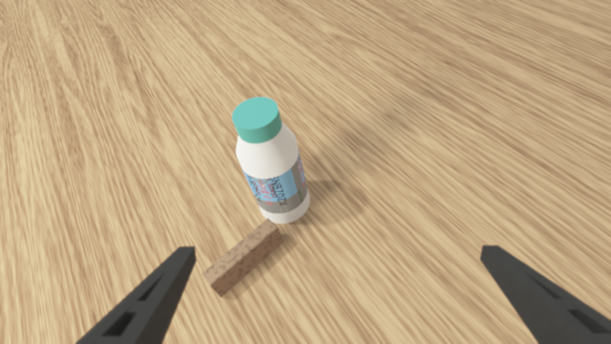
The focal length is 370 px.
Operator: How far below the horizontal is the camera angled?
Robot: 50°.
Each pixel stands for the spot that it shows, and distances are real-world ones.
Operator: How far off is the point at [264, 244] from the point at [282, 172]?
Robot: 5.7 cm.
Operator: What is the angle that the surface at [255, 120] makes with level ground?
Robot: 0°.
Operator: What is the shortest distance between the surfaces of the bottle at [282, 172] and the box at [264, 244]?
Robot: 0.9 cm.
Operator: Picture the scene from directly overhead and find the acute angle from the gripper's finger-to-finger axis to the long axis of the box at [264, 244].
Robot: 42°.
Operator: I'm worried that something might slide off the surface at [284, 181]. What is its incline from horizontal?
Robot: 90°.
